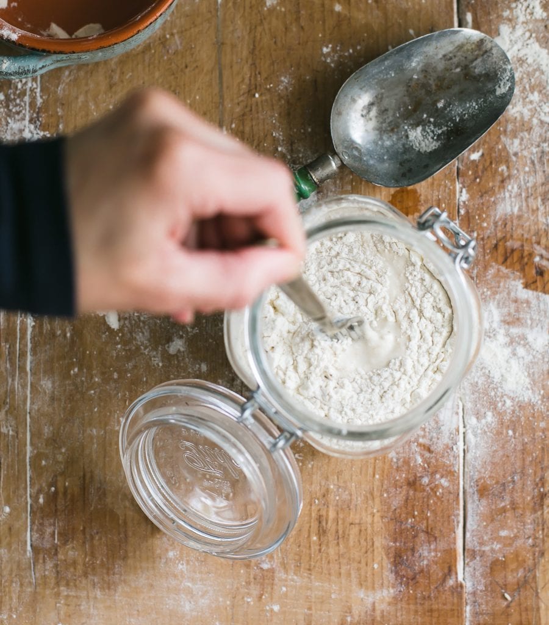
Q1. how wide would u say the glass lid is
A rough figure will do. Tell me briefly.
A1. roughly 106 mm

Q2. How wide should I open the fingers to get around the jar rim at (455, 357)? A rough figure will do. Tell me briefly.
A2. roughly 105 mm

